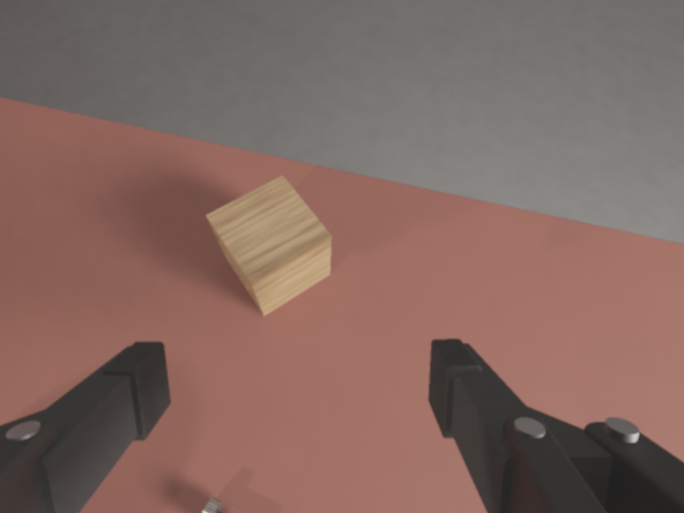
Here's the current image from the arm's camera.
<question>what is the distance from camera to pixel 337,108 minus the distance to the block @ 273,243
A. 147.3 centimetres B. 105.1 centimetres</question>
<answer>B.</answer>
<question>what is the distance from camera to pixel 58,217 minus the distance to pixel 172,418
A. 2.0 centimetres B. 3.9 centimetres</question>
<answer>B.</answer>
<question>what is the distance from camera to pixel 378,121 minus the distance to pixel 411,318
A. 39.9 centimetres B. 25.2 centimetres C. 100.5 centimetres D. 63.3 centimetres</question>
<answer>C.</answer>
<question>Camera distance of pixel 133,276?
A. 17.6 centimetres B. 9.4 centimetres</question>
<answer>A.</answer>
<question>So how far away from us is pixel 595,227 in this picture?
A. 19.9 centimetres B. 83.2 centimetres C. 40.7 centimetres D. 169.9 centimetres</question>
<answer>A.</answer>
